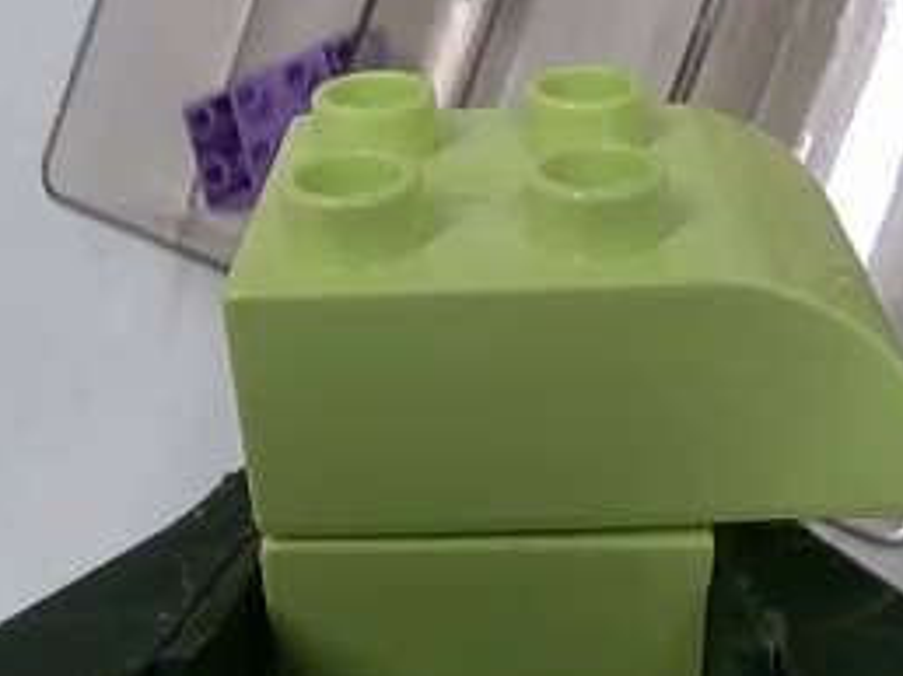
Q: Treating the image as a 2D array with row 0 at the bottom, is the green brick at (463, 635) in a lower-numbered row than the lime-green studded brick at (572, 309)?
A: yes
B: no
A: A
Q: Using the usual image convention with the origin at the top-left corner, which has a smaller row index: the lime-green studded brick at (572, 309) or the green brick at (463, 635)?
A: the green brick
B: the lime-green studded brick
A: B
